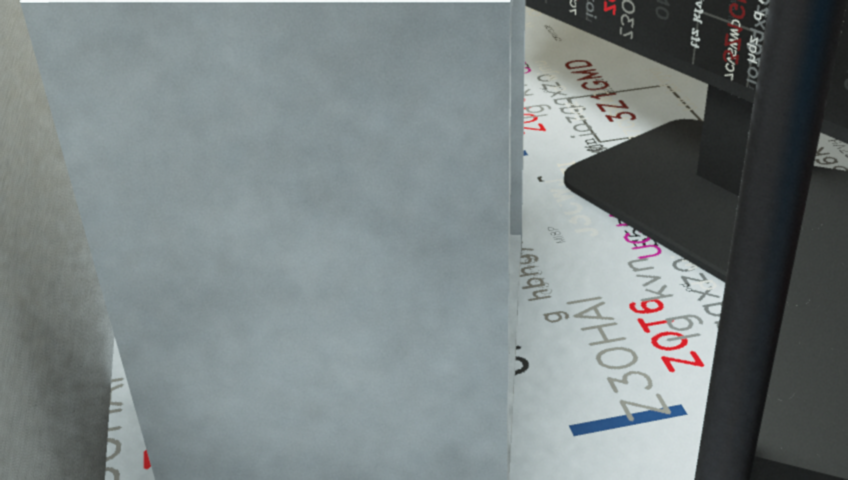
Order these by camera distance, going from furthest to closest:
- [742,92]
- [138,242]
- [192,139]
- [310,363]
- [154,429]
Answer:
[742,92] → [154,429] → [310,363] → [138,242] → [192,139]

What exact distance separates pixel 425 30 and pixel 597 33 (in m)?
0.520

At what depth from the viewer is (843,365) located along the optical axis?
0.330 meters

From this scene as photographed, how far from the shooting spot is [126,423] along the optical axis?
2.133ft

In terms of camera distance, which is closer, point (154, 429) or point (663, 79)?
point (154, 429)

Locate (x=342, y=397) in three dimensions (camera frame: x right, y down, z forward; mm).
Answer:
(-41, 79, 506)

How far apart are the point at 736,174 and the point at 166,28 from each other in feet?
1.800

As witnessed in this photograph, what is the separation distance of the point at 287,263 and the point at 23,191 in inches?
6.26

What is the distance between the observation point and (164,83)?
0.415m

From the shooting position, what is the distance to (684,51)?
0.801 meters

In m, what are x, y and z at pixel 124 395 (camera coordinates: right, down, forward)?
(-0.200, 0.104, 0.672)

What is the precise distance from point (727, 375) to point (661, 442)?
355 millimetres

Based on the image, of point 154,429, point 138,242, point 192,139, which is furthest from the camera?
point 154,429

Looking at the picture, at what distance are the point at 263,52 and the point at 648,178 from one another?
518 mm

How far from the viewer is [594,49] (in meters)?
1.098

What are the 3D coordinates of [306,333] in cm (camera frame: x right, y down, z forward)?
(-5.7, 4.5, 48.5)

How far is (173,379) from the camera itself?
51.2cm

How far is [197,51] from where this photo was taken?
0.405m

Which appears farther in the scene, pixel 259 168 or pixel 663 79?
pixel 663 79

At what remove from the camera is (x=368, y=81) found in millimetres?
405

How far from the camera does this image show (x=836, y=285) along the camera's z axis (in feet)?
1.197

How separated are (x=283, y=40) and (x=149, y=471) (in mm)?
329

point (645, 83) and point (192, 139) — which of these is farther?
point (645, 83)
